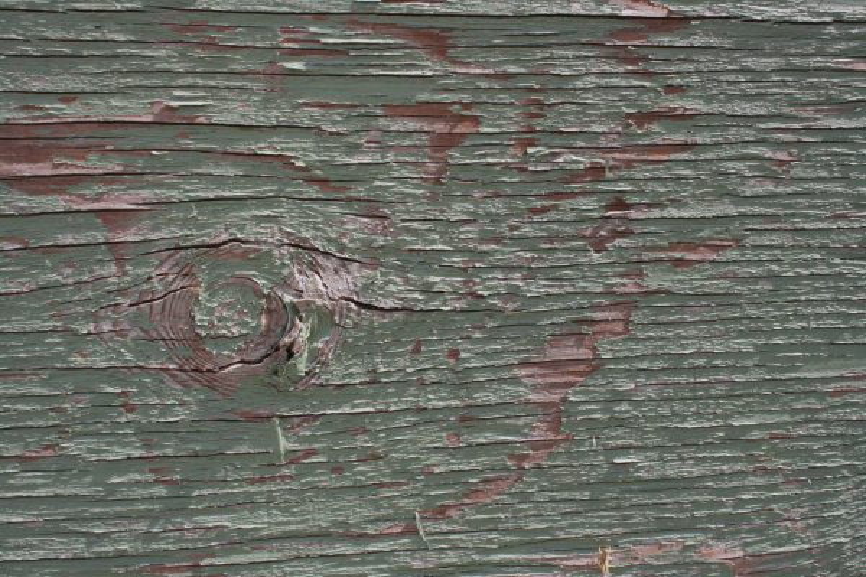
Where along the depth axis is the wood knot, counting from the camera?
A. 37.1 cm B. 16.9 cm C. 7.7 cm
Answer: A. 37.1 cm
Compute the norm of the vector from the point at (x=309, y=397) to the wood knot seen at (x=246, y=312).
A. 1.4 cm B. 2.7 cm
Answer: B. 2.7 cm
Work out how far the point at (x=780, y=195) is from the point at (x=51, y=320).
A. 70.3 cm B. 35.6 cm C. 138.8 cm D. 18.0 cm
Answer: D. 18.0 cm
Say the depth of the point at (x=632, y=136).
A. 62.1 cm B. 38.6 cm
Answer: B. 38.6 cm
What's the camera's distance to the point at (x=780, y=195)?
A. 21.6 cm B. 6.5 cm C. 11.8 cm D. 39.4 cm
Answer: D. 39.4 cm
